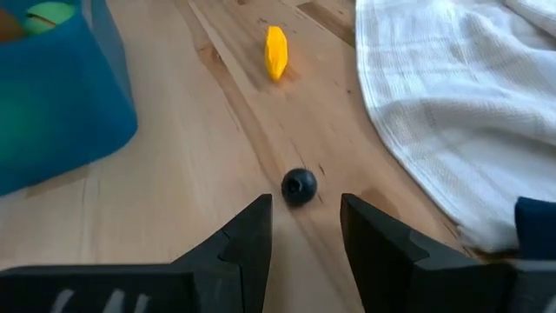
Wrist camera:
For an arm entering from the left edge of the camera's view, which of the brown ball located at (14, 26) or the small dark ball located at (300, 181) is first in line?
the brown ball
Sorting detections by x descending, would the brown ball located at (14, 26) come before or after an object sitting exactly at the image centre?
after
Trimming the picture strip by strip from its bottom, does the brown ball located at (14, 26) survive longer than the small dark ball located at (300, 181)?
yes
